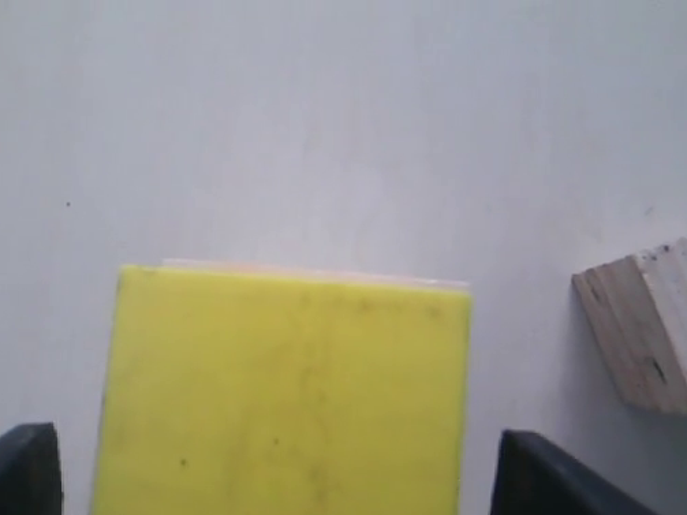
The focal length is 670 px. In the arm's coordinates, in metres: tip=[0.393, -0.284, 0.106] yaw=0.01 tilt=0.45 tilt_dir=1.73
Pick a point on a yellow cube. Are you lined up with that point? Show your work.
Yellow cube: pixel (277, 474)
Spot straight below the gripper: (286, 476)
Offset right in the picture ~ -0.001 m
Offset up in the picture ~ 0.003 m
Picture right, in the arm's axes = (cos(yaw), sin(yaw)) = (cos(0.01), sin(0.01)) = (1.000, 0.010)
Picture up, in the arm's axes = (-sin(yaw), cos(yaw)) = (-0.010, 1.000)
Move = offset right * picture right + offset up * picture up = -0.001 * (1.000, 0.010) + 0.003 * (-0.010, 1.000) = (-0.001, 0.003) m
New position = tip + move = (0.393, -0.284) + (-0.001, 0.003) = (0.392, -0.281) m
Distance to move = sqrt((-0.001)**2 + 0.003**2) = 0.003 m
Lined up (within 0.02 m)? 0.003 < 0.02, so yes
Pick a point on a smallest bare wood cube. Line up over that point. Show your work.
Smallest bare wood cube: pixel (649, 301)
Spot straight below the gripper: (286, 476)
Offset right in the picture ~ 0.100 m
Offset up in the picture ~ 0.038 m
Picture right, in the arm's axes = (cos(yaw), sin(yaw)) = (cos(0.01), sin(0.01)) = (1.000, 0.010)
Picture up, in the arm's axes = (-sin(yaw), cos(yaw)) = (-0.010, 1.000)
Move = offset right * picture right + offset up * picture up = 0.100 * (1.000, 0.010) + 0.038 * (-0.010, 1.000) = (0.100, 0.039) m
New position = tip + move = (0.393, -0.284) + (0.100, 0.039) = (0.493, -0.245) m
Distance to move = sqrt(0.100**2 + 0.039**2) = 0.107 m
Lined up to begin with (within 0.02 m)? 0.107 >= 0.02, so no
